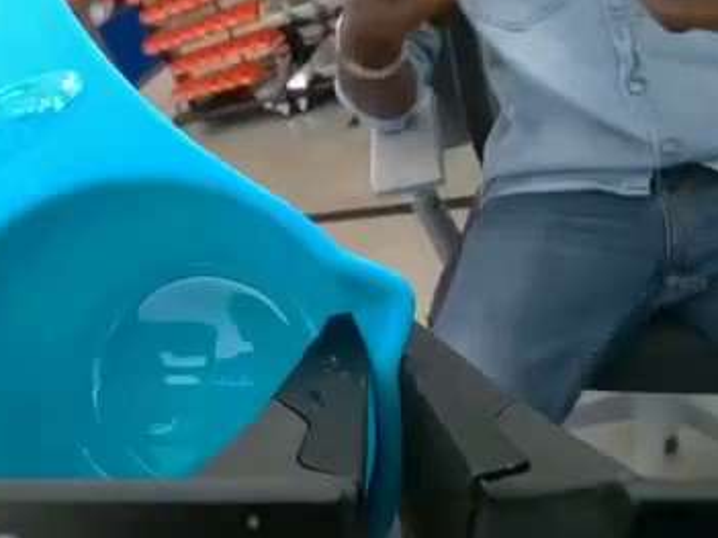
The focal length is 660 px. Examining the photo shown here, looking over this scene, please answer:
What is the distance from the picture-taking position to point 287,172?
2.79 meters

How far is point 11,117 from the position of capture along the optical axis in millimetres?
128

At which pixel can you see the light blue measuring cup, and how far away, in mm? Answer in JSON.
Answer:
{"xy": [119, 295], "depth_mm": 133}

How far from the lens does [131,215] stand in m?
0.12

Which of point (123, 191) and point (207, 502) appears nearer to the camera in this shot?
point (207, 502)

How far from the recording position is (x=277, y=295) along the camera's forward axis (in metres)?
0.13

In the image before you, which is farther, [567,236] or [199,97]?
[199,97]

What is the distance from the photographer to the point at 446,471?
69 mm

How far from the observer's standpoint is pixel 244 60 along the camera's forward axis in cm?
349.1

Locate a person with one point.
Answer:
[671, 133]

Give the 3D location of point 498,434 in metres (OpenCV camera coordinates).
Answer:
(0.014, 0.017, 0.069)

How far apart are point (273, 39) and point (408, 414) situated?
355.3 cm

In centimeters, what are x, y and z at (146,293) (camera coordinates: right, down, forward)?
(-4.4, 0.5, 13.4)

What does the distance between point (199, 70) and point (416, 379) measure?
149.27 inches

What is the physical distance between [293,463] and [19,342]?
8.9 cm

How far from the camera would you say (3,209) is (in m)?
0.12

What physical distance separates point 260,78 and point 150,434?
352.1 centimetres

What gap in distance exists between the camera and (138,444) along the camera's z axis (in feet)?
0.44

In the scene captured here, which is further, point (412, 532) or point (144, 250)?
point (144, 250)
